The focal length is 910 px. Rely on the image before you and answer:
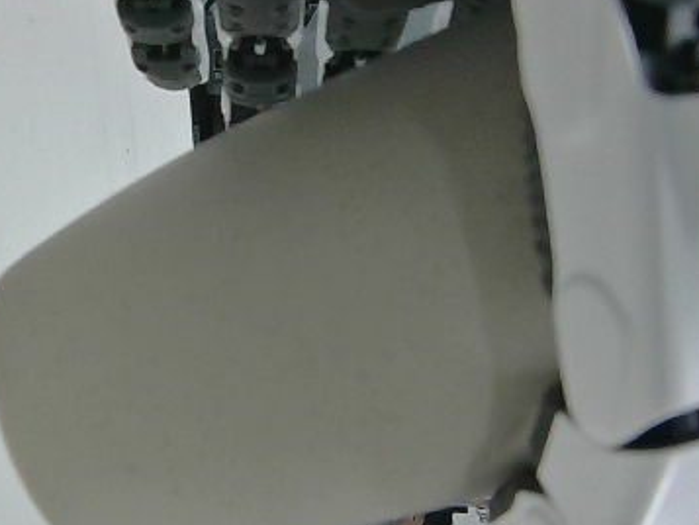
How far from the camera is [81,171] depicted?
0.398 m

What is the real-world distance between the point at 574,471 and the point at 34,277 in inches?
3.11

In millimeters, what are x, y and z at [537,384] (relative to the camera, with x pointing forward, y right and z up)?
(107, 21, -14)

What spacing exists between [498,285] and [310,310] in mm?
23

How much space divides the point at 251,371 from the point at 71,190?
299 millimetres

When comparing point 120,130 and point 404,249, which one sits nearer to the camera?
point 404,249

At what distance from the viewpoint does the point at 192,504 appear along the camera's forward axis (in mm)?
124

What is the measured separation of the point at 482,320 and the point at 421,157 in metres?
0.020

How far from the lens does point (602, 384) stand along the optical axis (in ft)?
0.291

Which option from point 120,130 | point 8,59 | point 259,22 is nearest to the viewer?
point 259,22

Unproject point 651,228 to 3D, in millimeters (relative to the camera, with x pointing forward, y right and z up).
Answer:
(80, 26, 3)

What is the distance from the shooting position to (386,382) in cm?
10.9

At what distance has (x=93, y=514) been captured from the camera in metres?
0.129

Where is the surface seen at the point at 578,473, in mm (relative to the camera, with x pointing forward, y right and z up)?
(97, 23, -22)

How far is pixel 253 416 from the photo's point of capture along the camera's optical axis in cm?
11.5

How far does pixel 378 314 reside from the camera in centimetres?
10.8

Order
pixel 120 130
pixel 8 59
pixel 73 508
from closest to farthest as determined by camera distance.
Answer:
1. pixel 73 508
2. pixel 8 59
3. pixel 120 130

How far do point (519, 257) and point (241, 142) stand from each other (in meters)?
0.041

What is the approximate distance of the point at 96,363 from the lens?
0.399 feet

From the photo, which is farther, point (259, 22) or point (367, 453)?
point (259, 22)

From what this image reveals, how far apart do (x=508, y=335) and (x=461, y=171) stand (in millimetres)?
20

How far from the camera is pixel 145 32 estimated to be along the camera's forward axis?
0.578 ft

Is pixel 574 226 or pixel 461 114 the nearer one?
pixel 574 226
